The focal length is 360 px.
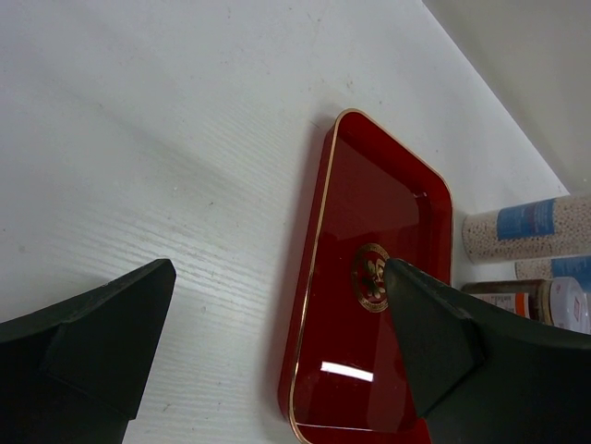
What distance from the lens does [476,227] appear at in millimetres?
387

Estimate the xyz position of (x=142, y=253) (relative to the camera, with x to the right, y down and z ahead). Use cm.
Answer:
(-7.5, 1.4, 18.4)

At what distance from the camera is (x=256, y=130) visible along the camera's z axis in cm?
24.4

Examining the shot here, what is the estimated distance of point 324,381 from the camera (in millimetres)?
242

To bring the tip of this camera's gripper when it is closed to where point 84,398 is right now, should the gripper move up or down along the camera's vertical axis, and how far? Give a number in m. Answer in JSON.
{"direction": "down", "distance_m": 0.027}

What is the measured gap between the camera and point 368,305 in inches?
11.06

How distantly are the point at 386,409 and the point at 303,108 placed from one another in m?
0.240

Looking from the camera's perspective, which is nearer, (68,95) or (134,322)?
(134,322)

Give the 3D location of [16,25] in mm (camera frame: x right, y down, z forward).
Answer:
(-127, -94, 166)

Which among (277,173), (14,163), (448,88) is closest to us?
(14,163)

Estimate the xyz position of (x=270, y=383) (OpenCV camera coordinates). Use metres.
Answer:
(-0.011, 0.094, 0.216)

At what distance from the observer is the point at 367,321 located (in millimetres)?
278

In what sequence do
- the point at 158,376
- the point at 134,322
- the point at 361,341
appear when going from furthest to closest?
the point at 361,341 → the point at 158,376 → the point at 134,322

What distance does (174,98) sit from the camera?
21.0cm

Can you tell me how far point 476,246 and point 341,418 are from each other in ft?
0.797

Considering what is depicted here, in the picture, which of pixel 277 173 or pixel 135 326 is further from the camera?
pixel 277 173

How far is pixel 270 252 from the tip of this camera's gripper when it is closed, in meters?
0.084

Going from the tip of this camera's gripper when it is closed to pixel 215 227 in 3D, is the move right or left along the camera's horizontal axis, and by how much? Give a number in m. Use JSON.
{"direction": "left", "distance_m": 0.038}

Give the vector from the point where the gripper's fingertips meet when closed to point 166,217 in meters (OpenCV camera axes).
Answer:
(-0.061, -0.022, 0.046)

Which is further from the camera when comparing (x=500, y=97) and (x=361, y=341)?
(x=500, y=97)

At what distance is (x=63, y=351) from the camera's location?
82mm

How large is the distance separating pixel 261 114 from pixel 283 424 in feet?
0.659

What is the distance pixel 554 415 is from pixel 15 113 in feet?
0.690

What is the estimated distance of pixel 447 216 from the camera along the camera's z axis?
1.146 feet

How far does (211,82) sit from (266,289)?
13.6 cm

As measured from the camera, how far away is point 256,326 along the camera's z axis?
21.7cm

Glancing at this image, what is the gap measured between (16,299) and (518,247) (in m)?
0.397
